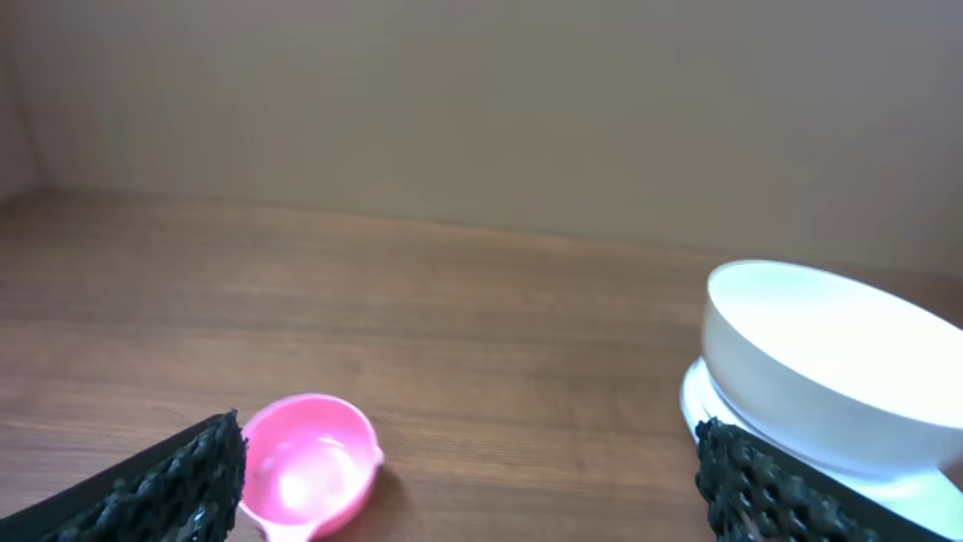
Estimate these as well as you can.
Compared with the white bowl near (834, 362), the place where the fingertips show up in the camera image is lower.
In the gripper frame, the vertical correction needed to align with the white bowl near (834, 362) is 14.9cm down.
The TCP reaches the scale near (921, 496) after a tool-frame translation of 26.1cm right, 17.4cm down and 13.0cm forward.
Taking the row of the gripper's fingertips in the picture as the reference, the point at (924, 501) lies below it.
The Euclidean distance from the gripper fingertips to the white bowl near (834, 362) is 38.0cm.
